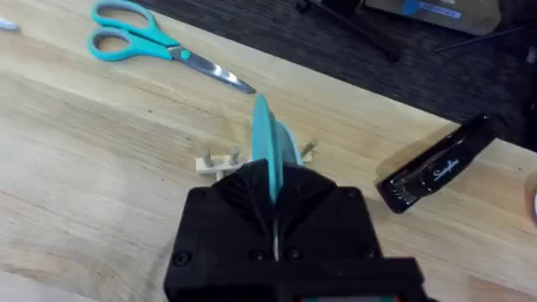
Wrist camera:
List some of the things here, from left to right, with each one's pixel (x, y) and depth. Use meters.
- teal scissors: [150, 40], 0.359 m
- black stapler: [429, 172], 0.306 m

